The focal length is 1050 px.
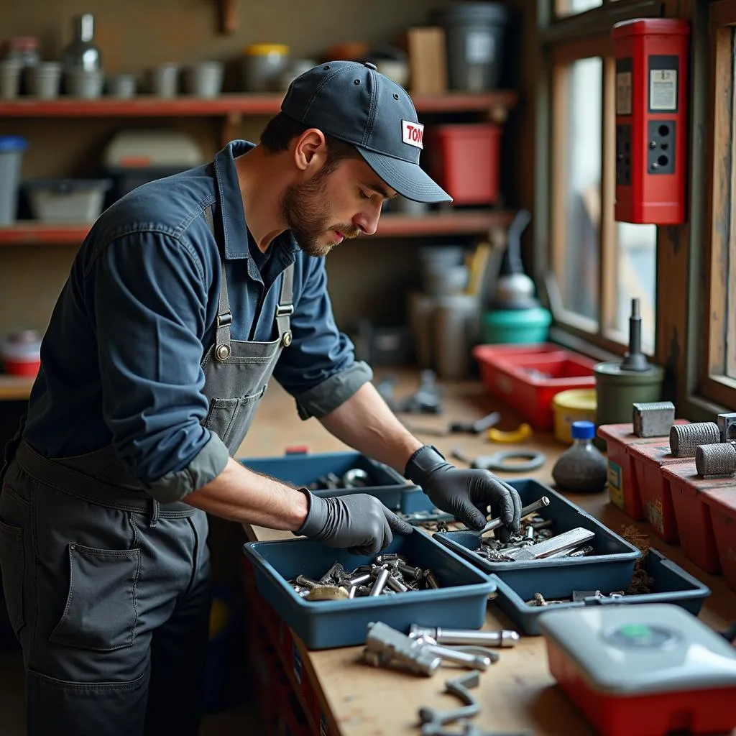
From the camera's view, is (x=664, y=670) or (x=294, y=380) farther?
(x=294, y=380)

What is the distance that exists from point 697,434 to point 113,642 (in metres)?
1.25

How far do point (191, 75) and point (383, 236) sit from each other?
971 millimetres

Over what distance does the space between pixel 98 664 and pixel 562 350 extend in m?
2.05

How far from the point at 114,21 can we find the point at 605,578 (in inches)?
121

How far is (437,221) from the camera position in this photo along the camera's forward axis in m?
3.95

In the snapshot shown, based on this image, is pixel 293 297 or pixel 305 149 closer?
pixel 305 149

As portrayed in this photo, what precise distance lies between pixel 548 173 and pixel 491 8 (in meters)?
0.63

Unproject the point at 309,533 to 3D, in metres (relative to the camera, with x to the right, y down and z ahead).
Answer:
(-0.11, 0.31, 1.96)

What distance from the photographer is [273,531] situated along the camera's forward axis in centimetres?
231

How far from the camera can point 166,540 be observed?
2168mm

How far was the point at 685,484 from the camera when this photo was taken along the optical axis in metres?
2.05

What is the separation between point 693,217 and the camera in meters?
2.61

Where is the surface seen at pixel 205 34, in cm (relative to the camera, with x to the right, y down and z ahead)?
(-63, -130, 409)

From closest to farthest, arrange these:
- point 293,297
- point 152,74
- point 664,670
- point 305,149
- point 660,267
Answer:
point 664,670, point 305,149, point 293,297, point 660,267, point 152,74

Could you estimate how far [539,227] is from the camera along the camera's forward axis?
391cm

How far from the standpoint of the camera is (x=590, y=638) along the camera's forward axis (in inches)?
57.5

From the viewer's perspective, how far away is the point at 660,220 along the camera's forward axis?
2.64 m

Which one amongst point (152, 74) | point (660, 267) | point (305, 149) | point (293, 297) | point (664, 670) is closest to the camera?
point (664, 670)

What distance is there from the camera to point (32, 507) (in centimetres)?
211

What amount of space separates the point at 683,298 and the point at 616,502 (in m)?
0.59

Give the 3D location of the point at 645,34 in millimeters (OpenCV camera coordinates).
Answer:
(675, -811, 2561)

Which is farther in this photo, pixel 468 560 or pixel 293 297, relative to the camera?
pixel 293 297
